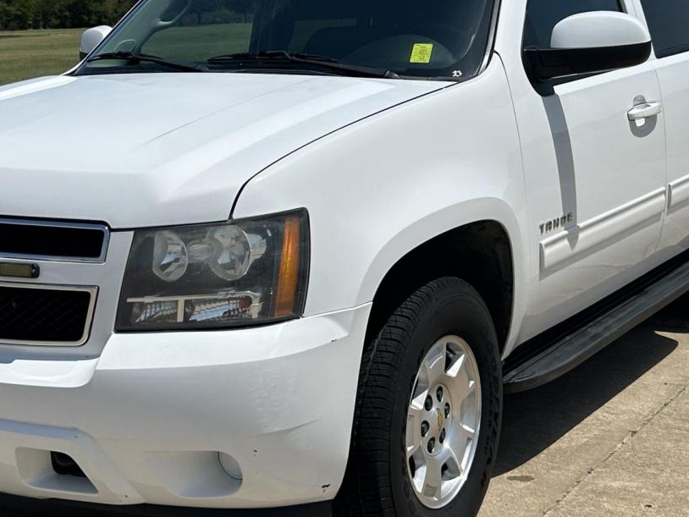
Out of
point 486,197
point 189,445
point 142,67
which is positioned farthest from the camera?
point 142,67

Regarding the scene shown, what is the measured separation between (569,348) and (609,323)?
34cm

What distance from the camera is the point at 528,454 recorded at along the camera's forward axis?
14.4ft

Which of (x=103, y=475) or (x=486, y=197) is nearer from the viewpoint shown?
(x=103, y=475)

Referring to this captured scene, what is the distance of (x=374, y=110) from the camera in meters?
3.32

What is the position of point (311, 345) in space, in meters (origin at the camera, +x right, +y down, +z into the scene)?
(-0.08, 0.21, 2.91)

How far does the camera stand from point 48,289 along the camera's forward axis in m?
2.92

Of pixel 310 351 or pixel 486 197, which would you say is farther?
pixel 486 197

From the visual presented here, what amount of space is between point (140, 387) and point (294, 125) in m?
0.82

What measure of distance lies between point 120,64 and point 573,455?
86.0 inches

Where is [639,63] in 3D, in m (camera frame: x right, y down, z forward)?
(1.03, -0.68, 4.26)

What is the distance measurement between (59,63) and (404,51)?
100 ft

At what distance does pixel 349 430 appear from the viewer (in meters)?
3.05

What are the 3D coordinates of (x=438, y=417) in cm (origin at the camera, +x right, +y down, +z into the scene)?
(27, 45, 350)

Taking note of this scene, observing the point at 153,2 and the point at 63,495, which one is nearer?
the point at 63,495

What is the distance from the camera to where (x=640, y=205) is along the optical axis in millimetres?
4648

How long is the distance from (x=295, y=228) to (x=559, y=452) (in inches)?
74.1

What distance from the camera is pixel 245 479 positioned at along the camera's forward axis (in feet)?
9.65

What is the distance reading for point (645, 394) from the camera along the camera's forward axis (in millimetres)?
5033

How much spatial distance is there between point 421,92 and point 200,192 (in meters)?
0.94

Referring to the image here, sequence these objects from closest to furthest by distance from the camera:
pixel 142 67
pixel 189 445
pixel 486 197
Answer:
pixel 189 445, pixel 486 197, pixel 142 67

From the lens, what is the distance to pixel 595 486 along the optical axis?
160 inches

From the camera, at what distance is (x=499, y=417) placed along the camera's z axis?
3.77 metres
